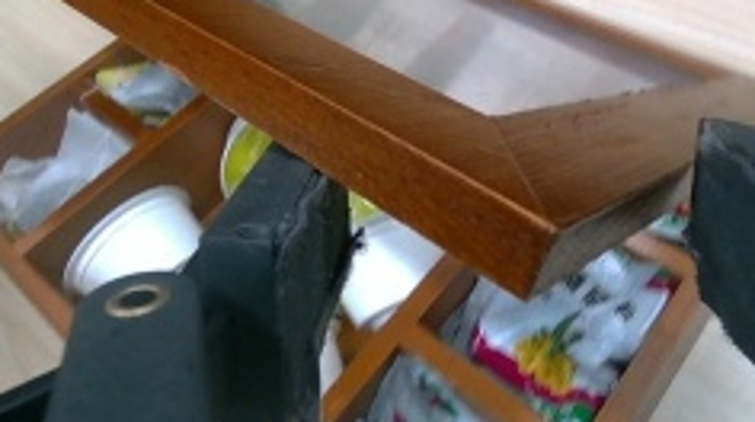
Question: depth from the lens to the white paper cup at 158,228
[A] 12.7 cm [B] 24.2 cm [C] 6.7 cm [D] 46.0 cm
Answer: B

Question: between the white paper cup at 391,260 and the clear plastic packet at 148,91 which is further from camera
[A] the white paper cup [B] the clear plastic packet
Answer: B

